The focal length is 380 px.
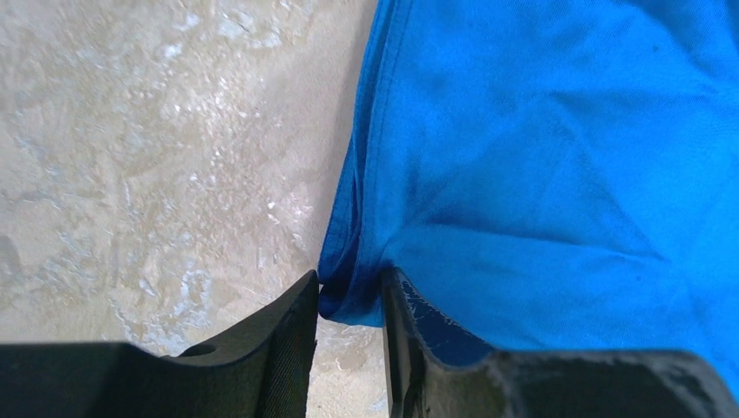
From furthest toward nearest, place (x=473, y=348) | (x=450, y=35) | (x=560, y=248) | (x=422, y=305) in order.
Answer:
1. (x=560, y=248)
2. (x=450, y=35)
3. (x=422, y=305)
4. (x=473, y=348)

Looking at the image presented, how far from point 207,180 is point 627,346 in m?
0.195

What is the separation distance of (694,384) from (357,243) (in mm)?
121

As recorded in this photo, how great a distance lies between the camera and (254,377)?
0.068 m

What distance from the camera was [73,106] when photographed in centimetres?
13.8

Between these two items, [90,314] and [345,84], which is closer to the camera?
[345,84]

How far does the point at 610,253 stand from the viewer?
15.3 centimetres

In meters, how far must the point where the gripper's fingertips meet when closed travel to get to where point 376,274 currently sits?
0.011

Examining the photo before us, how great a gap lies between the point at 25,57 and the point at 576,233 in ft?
0.709

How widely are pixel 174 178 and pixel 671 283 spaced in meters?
0.210

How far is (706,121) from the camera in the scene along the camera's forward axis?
0.136 metres

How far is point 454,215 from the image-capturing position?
148 millimetres

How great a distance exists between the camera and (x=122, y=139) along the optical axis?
0.142 meters

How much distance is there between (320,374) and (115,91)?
0.478ft

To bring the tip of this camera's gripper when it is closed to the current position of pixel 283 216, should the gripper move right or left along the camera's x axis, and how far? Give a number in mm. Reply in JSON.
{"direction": "left", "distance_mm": 29}

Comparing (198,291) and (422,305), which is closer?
(422,305)

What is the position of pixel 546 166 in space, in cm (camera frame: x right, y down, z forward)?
(6.5, -1.7, 14.1)

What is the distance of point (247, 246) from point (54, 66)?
3.70 inches

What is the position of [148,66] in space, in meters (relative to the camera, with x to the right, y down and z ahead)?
(-0.081, -0.052, 0.133)

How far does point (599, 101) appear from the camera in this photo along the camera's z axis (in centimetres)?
13.4

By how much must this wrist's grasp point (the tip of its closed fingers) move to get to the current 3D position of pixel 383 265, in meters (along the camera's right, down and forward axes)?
(0.011, -0.003, 0.006)

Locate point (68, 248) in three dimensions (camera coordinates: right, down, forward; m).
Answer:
(-0.130, 0.015, 0.157)

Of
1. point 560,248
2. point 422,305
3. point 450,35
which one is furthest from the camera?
point 560,248

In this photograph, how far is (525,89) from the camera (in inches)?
5.23

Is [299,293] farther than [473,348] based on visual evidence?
Yes

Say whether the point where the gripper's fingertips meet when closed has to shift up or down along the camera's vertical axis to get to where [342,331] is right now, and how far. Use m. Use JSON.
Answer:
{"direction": "down", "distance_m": 0.029}

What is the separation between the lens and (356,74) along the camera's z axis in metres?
0.133
